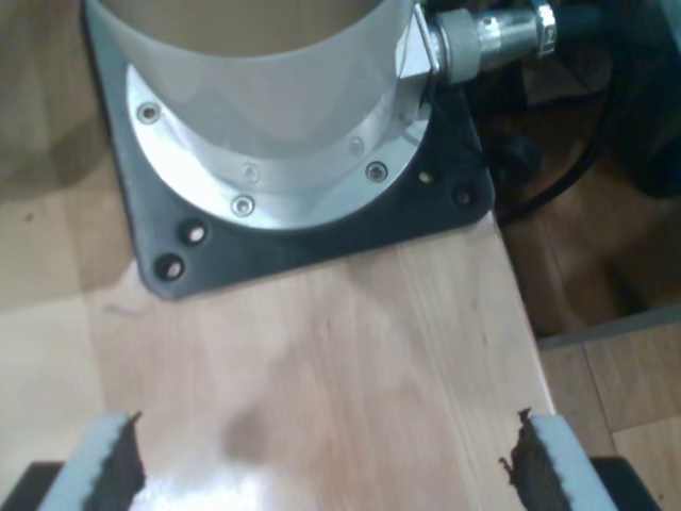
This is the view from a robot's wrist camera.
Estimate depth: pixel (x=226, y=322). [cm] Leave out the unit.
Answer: 26.0
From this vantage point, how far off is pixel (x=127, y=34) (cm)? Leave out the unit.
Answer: 15.9
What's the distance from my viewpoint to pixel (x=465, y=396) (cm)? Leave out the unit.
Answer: 25.5
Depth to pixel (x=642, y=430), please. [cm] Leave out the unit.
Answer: 95.5
